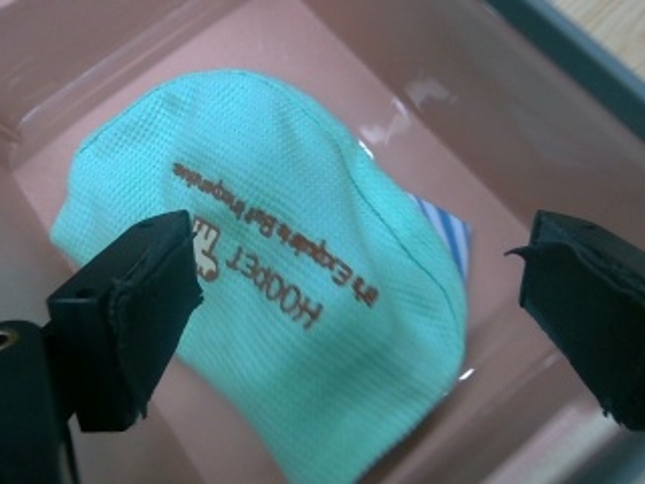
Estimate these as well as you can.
Input: Where in the image can you see the pouch?
Output: (285, 303)
